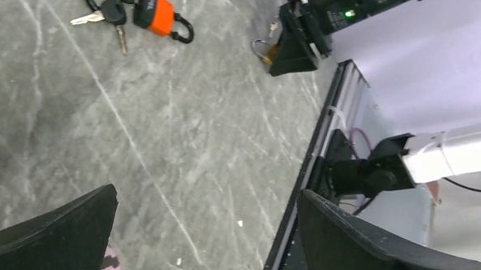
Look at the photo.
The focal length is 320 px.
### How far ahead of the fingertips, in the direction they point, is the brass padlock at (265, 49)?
In the gripper's forward direction, the gap from the tips to the brass padlock at (265, 49) measures 385 mm.

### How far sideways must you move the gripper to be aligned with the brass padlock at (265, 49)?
Centering the tool tip on the brass padlock at (265, 49) calls for a sideways translation of 77 mm right.

